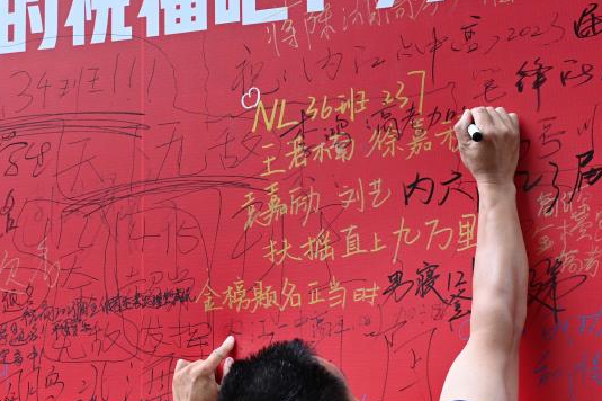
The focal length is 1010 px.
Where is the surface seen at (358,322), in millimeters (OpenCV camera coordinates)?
(111, 238, 1990)

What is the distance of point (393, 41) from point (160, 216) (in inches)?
23.4

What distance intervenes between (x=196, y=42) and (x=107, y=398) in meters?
0.77

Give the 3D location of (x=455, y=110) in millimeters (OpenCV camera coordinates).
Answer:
(298, -174, 2007)

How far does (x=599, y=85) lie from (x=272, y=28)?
65 cm

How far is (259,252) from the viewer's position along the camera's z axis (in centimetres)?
205

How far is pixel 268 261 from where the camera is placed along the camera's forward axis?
6.71 ft

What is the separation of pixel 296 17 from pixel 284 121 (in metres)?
0.22

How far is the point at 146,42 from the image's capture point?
215 cm

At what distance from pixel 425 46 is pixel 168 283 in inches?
27.8

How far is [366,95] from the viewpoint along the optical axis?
2.05 m

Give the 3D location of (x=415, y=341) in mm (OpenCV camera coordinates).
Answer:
(219, 271, 1964)

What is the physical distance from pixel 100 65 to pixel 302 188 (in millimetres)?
522

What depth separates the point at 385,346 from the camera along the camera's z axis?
77.7 inches

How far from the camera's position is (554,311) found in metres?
1.93

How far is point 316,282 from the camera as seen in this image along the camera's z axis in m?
2.02

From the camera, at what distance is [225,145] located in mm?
2090

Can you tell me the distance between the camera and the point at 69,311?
2.11m
